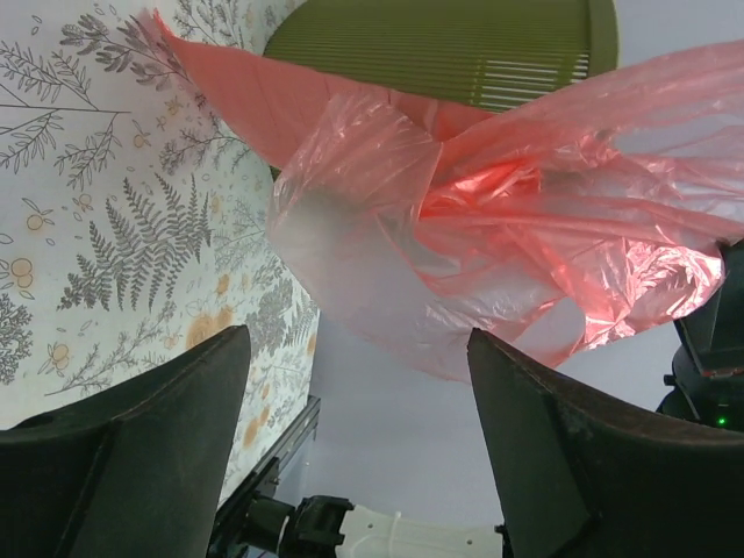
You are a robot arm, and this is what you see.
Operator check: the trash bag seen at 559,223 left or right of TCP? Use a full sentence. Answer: From the hand's current position, the trash bag is to the right.
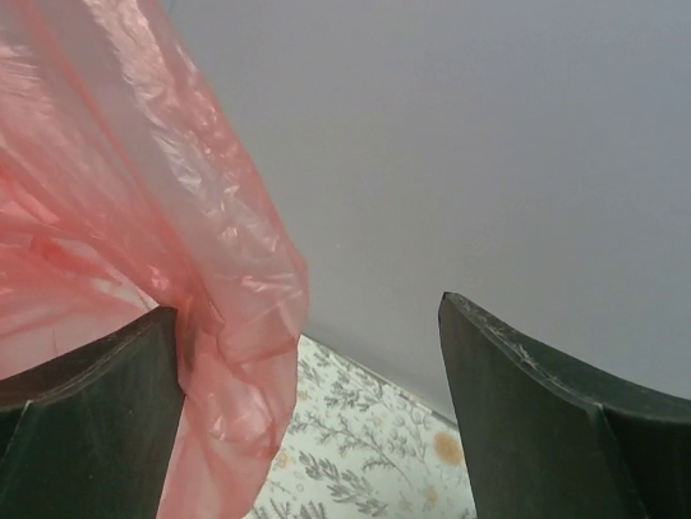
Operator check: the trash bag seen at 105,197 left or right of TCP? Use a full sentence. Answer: From the hand's current position, the trash bag is to the left.
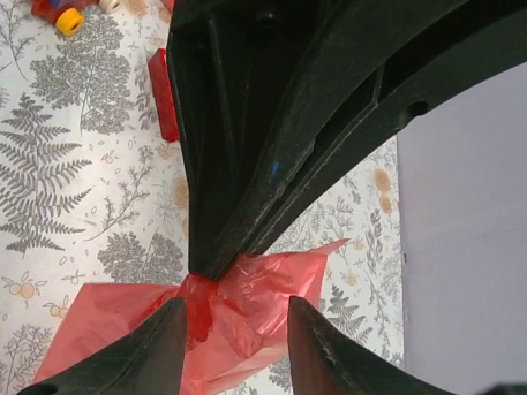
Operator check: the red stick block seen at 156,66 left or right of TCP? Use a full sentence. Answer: From the hand's current position, the red stick block seen at 156,66 is to the left.
